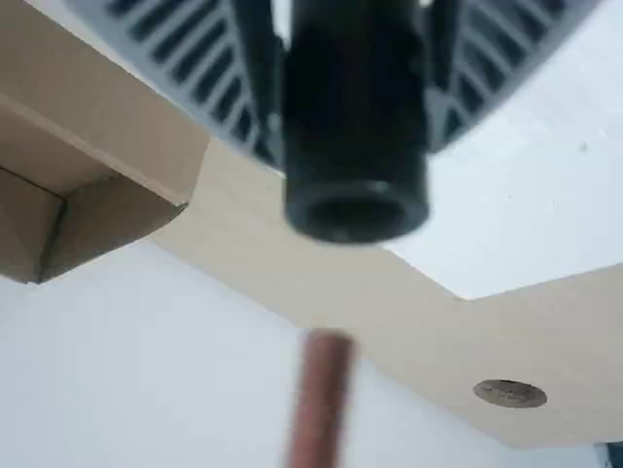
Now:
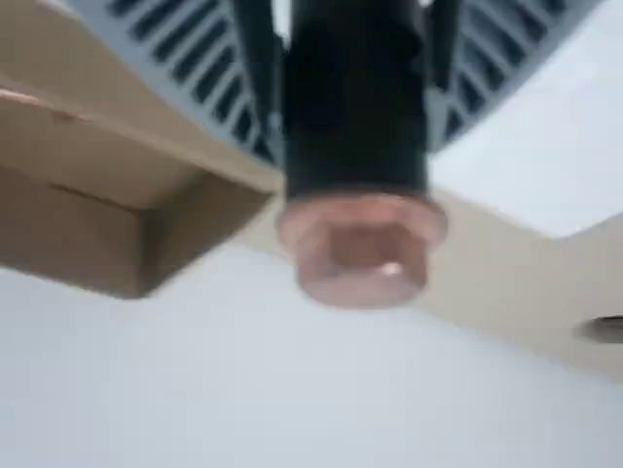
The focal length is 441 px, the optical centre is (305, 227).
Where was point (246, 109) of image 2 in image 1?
on the gripper
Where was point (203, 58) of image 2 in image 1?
on the gripper
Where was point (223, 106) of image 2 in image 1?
on the gripper
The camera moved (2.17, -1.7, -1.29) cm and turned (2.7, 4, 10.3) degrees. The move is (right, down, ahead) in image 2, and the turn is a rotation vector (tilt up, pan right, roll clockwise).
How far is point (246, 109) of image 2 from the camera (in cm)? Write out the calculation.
Match in image 1: it moves with the camera, so can't triangulate
Estimated depth ≈ 11.0 cm
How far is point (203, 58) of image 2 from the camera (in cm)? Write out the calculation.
Match in image 1: it moves with the camera, so can't triangulate
Estimated depth ≈ 9.3 cm
